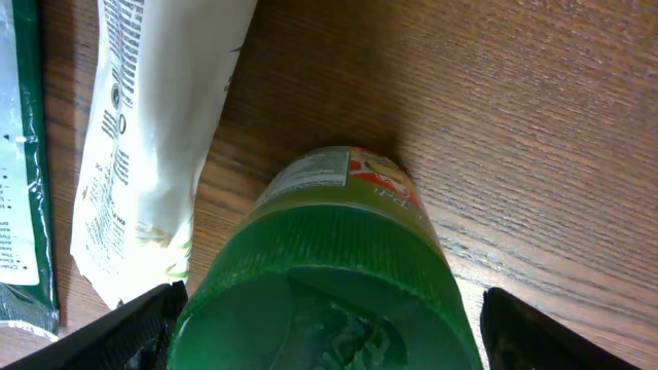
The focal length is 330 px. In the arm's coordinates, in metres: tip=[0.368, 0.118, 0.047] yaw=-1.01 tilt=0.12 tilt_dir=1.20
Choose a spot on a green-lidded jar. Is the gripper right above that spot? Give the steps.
Green-lidded jar: at (339, 256)
Where the gripper would land: (335, 222)
Gap right in the picture ≈ 0.005 m
Gap up in the picture ≈ 0.034 m, ignoring height (the point only appears below the landing spot because of the viewpoint)
Picture right, in the arm's axes = (cos(yaw), sin(yaw)) = (cos(-1.01), sin(-1.01)) = (0.532, -0.847)
Picture up, in the arm's axes = (-sin(yaw), cos(yaw)) = (0.847, 0.532)
Move = gap right · picture right + gap up · picture up = 0.005 · (0.532, -0.847) + 0.034 · (0.847, 0.532) = (0.031, 0.014) m
Goal = tip + move = (0.368, 0.118) + (0.031, 0.014) = (0.399, 0.132) m
Length of the move = √(0.031² + 0.014²) = 0.034 m
Lined up (within 0.02 m)? 0.034 ≥ 0.02, so no
